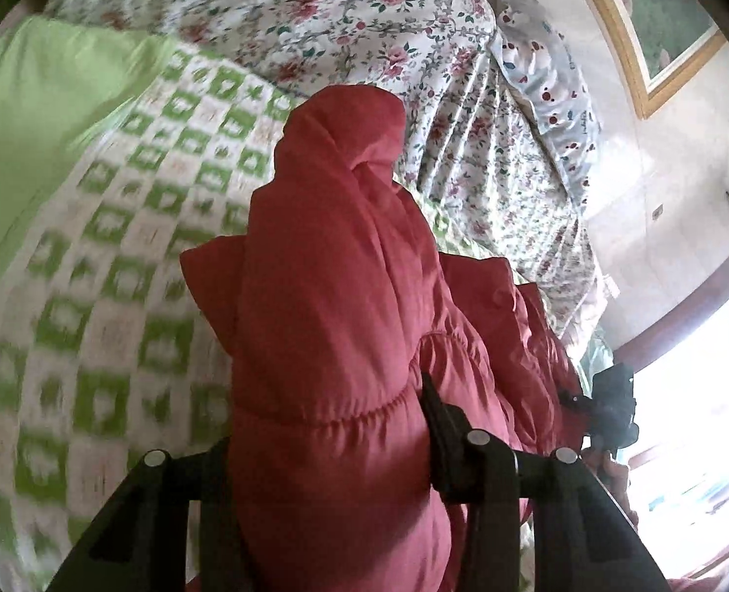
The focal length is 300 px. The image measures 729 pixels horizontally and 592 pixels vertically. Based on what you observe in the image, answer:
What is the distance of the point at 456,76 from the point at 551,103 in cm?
23.6

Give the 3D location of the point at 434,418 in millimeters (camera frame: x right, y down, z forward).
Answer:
(23, 40, 91)

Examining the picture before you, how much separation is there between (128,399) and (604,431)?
1.674ft

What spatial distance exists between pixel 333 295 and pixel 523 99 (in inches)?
22.54

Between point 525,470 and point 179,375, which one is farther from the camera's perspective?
point 179,375

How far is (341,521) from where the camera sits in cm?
5.9

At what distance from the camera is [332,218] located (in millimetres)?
99

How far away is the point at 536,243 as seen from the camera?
2.514 ft

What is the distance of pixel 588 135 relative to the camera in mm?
469

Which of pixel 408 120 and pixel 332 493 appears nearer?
pixel 332 493

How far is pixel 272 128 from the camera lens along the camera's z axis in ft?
1.119

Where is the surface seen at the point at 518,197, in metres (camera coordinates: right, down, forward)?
(0.362, -0.232, 0.617)

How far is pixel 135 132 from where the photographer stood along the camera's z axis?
0.226 metres

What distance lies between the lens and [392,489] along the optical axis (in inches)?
2.77

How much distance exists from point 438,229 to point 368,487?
0.541 m

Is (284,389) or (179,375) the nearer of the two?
(284,389)

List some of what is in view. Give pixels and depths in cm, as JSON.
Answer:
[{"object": "puffy red quilted jacket", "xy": [335, 295], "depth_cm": 8.6}, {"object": "green-and-white checked bedspread", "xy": [129, 275], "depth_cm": 17.8}]

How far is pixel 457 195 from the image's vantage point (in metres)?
0.564
